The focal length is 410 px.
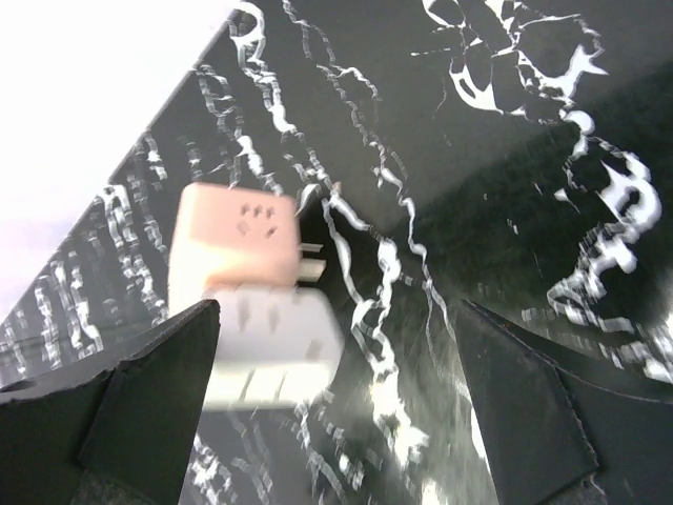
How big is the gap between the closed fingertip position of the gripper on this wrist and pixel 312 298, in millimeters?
32

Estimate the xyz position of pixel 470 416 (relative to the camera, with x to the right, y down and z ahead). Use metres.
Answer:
(0.063, 0.077, 0.198)

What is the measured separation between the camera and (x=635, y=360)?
15.7 cm

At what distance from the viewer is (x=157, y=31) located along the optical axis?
0.251 m

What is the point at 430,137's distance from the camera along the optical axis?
193mm

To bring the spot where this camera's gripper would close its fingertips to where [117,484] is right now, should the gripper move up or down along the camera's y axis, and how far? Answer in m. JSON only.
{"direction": "down", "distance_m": 0.027}

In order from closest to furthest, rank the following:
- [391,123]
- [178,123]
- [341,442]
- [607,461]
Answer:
[607,461] < [391,123] < [341,442] < [178,123]

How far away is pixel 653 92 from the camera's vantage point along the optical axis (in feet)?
0.472

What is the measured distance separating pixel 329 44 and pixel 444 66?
2.71 inches

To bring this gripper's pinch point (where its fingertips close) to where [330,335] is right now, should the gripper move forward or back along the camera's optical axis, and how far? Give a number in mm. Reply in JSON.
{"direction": "forward", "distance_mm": 20}

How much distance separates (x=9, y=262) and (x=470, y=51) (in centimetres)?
51.1

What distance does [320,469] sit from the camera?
0.262 m

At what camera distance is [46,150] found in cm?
30.8

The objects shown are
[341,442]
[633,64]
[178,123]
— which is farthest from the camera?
[178,123]

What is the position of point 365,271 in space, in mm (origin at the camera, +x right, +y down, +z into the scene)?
(13, 8, 224)

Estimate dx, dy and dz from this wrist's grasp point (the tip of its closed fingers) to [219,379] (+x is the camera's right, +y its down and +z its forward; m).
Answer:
(-0.043, 0.026, 0.003)

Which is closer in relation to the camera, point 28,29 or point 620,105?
point 620,105

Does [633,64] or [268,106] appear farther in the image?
[268,106]

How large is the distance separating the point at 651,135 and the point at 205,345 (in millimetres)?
172

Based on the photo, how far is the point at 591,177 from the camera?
15.8 cm

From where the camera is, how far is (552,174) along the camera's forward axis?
166 millimetres

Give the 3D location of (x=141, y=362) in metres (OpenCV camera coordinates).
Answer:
(-0.045, 0.024, 0.092)

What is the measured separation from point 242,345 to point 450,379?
0.346ft

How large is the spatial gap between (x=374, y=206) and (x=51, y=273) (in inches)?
17.81

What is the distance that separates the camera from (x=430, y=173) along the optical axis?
0.195 metres

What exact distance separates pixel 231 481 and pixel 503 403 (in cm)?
28.5

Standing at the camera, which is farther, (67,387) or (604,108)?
(604,108)
